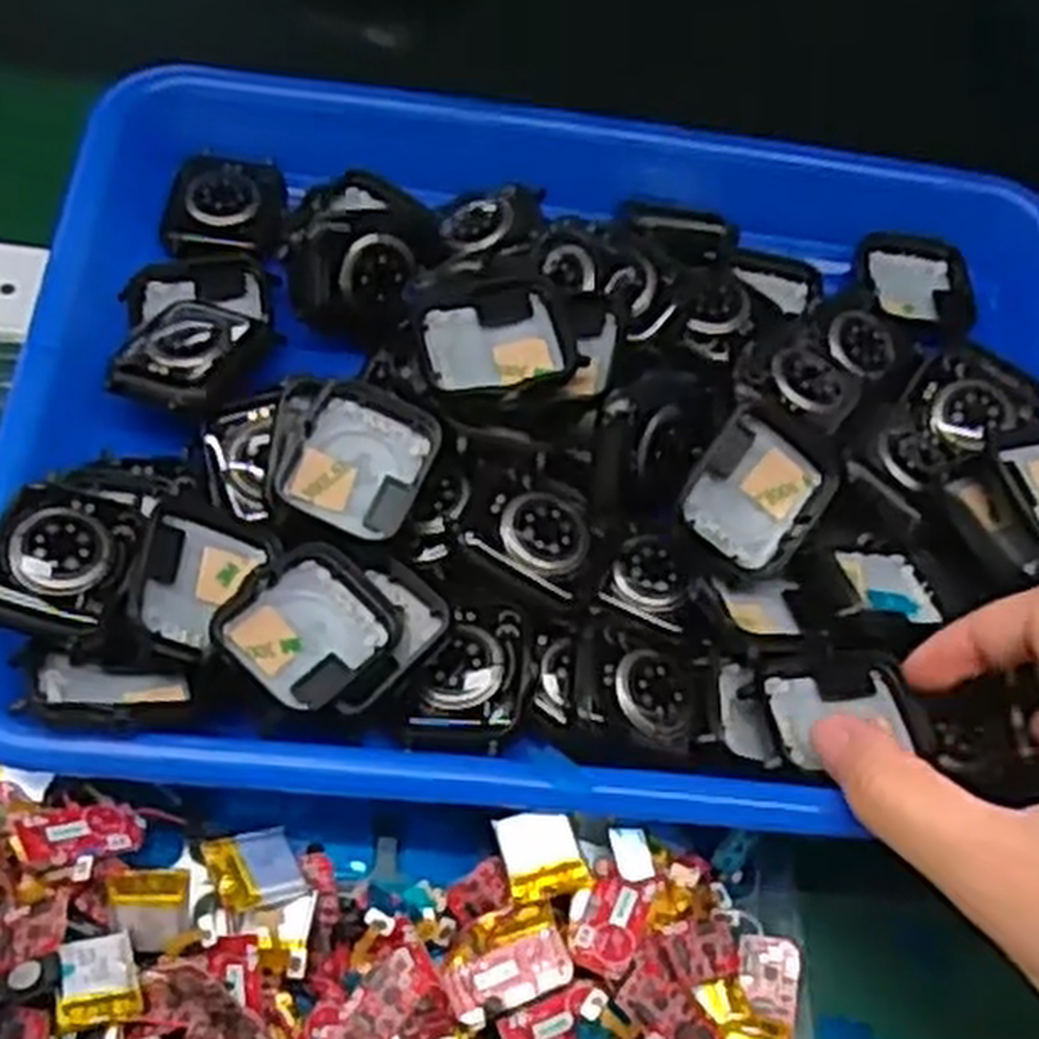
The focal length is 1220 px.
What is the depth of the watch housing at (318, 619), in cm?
30.6
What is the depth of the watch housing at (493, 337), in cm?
33.8
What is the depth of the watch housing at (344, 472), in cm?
32.6
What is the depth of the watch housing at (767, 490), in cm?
33.5
